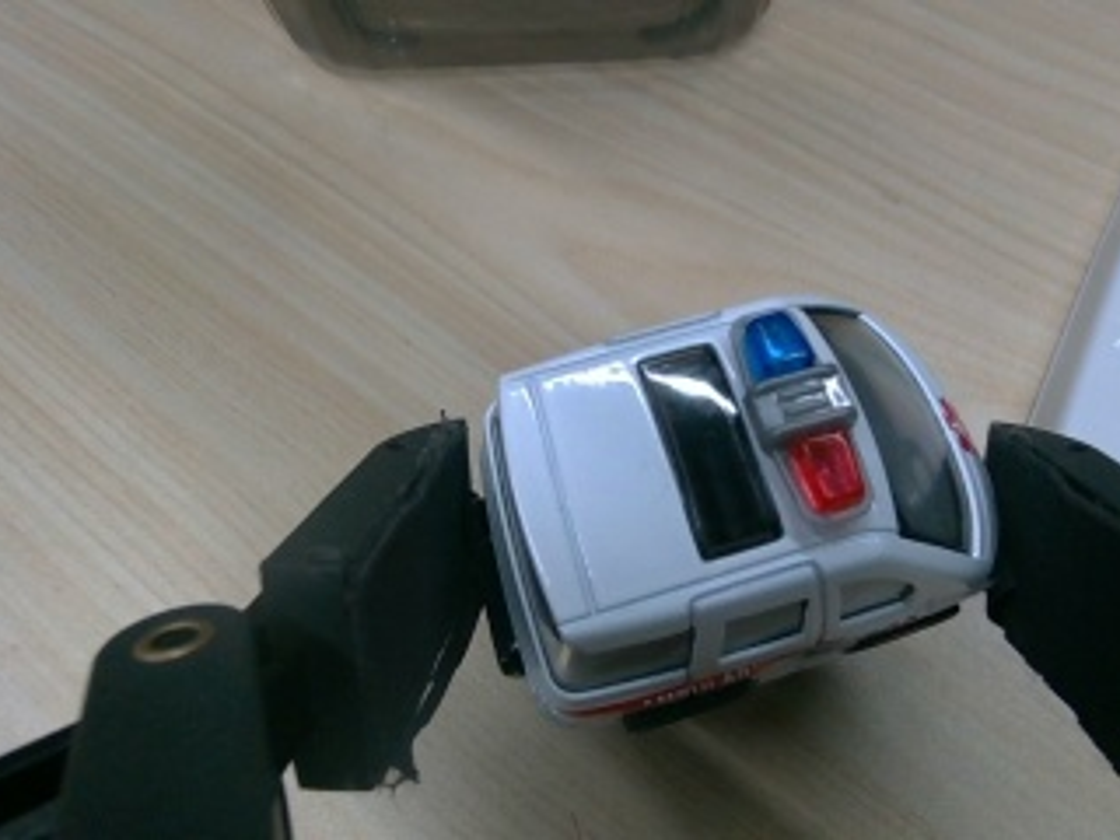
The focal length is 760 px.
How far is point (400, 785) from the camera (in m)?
0.12
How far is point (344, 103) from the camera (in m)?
0.19
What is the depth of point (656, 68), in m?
0.19
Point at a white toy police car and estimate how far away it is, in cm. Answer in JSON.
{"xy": [733, 509], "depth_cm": 7.3}
